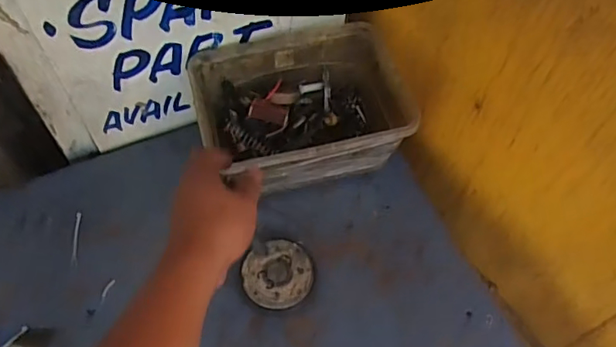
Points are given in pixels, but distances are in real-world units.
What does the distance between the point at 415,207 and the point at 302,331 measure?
0.244 meters

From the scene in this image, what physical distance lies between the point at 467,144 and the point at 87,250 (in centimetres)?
53.6

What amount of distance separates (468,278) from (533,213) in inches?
4.89

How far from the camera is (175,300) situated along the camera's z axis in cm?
36.6

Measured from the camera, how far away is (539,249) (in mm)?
729

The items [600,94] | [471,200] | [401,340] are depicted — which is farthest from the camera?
[471,200]

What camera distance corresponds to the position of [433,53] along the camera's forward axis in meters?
0.699

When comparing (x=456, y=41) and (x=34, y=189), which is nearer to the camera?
(x=456, y=41)

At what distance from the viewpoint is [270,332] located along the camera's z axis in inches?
25.21

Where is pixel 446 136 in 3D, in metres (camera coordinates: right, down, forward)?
(0.202, -0.054, 0.780)

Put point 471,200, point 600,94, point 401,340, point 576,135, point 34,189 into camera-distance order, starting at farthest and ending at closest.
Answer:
point 471,200 → point 34,189 → point 401,340 → point 576,135 → point 600,94

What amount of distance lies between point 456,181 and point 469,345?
27.1cm

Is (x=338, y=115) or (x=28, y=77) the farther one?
(x=338, y=115)

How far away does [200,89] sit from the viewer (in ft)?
2.320

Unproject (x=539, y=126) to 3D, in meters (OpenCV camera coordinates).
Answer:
(0.266, -0.054, 0.614)

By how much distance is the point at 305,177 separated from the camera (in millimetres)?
717

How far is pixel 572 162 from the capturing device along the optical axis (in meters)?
0.601

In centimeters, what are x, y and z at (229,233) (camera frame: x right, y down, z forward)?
(-6.3, 4.8, 42.7)

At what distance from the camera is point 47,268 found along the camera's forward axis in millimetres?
680

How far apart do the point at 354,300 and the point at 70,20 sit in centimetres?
46.5

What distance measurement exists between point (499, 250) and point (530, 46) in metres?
0.360

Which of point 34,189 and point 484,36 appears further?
point 34,189

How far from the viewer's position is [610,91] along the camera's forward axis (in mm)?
505
